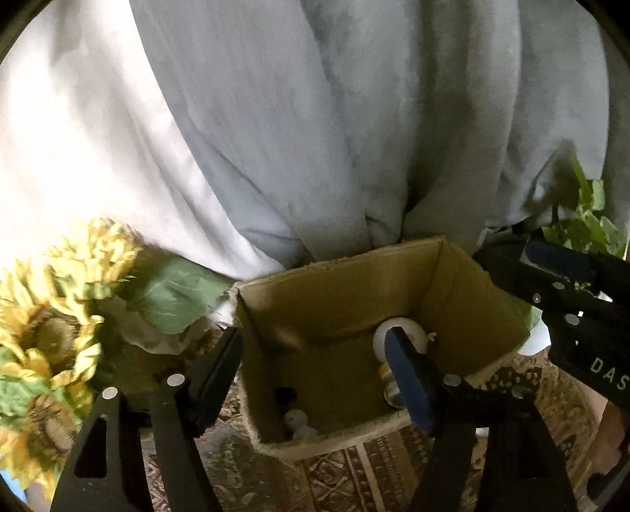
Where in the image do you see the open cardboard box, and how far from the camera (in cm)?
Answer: [345, 287], 25 centimetres
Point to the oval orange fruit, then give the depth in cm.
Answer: not found
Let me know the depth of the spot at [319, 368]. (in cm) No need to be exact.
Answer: 29 centimetres
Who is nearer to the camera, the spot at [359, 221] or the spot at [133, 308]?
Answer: the spot at [133, 308]
